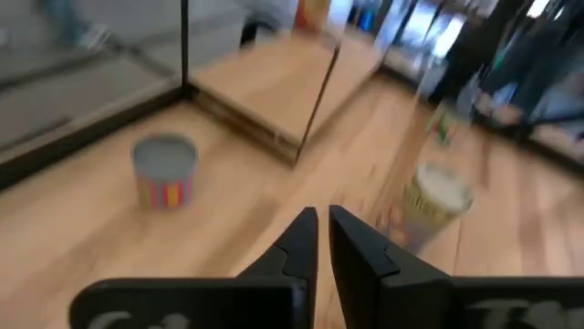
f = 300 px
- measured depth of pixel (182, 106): 44.1 cm
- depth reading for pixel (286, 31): 62.6 cm
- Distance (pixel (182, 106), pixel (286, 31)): 31.0 cm
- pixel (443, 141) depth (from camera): 55.6 cm
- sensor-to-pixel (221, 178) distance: 37.0 cm
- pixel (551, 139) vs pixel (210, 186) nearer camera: pixel (210, 186)
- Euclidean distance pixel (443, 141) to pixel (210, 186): 43.7 cm
